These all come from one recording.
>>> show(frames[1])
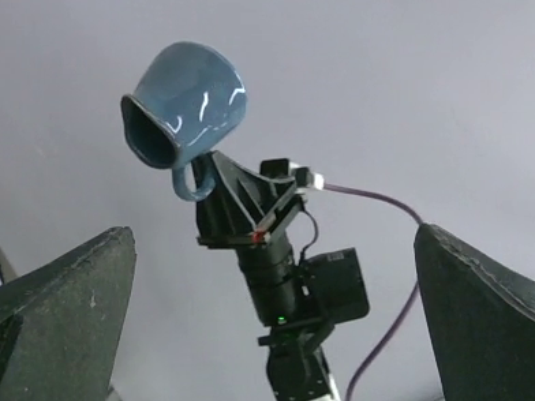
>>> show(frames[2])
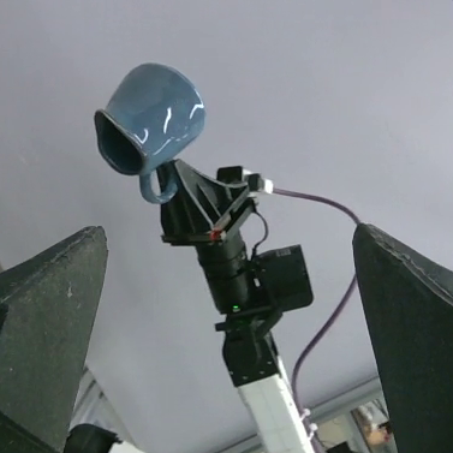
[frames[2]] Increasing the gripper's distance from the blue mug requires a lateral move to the right.
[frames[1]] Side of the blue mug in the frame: left.
